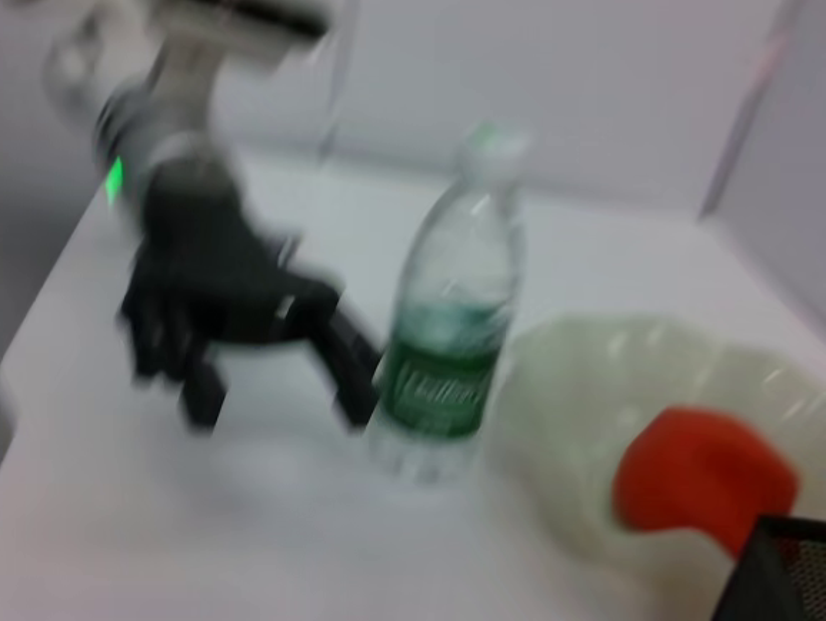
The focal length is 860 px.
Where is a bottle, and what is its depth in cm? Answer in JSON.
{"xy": [448, 342], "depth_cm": 41.5}
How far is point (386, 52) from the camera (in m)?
0.846
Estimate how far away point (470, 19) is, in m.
0.831
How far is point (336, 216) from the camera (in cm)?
74.5
